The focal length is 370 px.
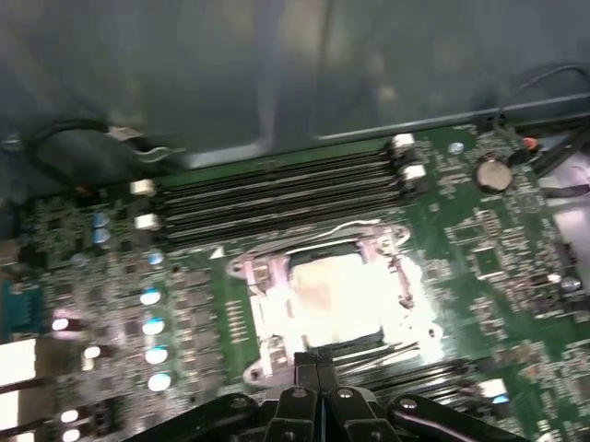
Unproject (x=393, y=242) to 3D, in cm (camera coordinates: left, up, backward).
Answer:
(-5.5, -1.0, -20.3)

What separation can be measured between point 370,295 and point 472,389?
0.216 ft

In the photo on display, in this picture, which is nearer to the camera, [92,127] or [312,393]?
[312,393]

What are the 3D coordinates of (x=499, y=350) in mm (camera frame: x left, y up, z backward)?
(-109, -67, -192)

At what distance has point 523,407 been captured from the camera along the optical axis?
184 millimetres

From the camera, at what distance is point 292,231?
206mm

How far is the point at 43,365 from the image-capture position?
0.162m

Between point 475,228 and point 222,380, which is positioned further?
point 475,228

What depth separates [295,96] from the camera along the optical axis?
176 millimetres

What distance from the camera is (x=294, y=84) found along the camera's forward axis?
0.168 m

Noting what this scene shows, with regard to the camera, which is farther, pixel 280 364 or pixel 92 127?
pixel 280 364

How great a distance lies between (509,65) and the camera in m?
0.188

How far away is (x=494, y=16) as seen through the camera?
15.2 centimetres

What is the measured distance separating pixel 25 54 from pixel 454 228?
8.45 inches

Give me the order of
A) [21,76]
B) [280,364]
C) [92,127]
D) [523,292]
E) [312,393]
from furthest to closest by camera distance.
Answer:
[523,292] > [280,364] > [92,127] > [21,76] > [312,393]

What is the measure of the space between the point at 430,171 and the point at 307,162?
7.6 cm

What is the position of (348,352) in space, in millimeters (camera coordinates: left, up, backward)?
(-28, -64, -184)

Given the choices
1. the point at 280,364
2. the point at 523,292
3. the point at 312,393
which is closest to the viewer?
the point at 312,393

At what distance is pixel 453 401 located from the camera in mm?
180

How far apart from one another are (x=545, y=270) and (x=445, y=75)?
12.4 centimetres

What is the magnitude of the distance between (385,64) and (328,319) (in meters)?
0.126

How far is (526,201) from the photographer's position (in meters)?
0.220

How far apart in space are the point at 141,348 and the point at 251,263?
7.0cm
